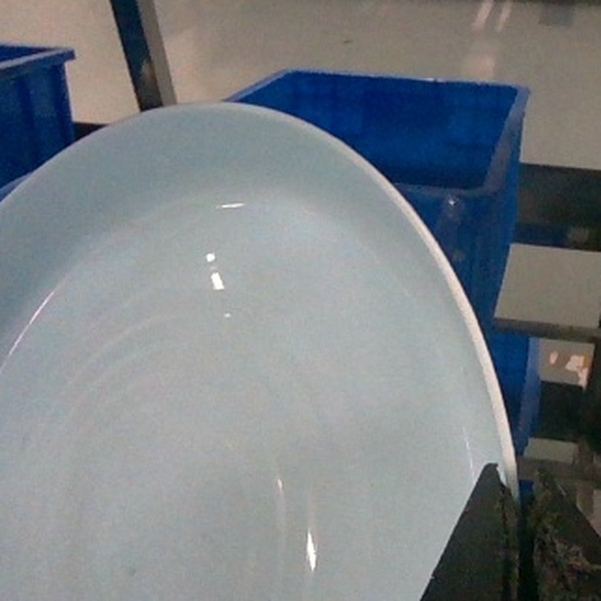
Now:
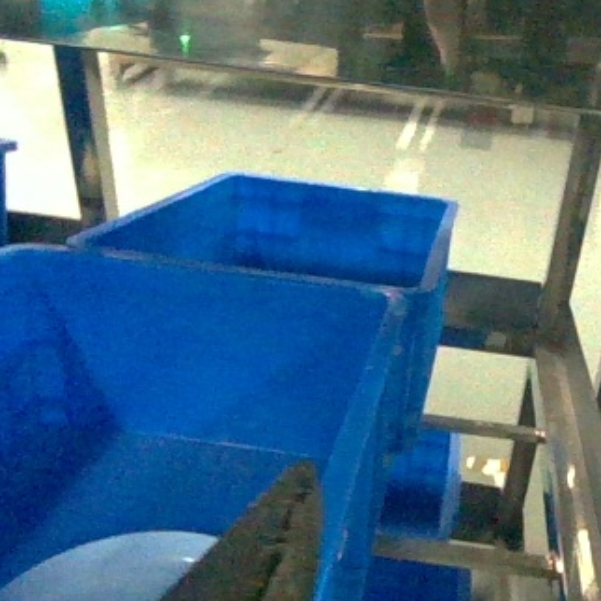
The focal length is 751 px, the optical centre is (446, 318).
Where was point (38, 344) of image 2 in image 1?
hidden
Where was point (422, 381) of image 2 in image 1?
[493, 283]
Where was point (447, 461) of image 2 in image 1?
[526, 361]
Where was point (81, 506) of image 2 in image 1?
hidden
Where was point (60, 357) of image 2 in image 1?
hidden
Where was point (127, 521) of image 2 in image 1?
hidden
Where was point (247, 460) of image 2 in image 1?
hidden
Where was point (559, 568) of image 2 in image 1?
out of view
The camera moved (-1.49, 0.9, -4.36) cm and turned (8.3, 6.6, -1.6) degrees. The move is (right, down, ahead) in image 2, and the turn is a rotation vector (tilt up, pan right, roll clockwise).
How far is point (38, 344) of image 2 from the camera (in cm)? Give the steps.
Same point in image 1: hidden, so can't triangulate
Depth ≈ 61.9 cm
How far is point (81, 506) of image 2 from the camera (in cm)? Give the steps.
Same point in image 1: hidden, so can't triangulate
Depth ≈ 56.2 cm
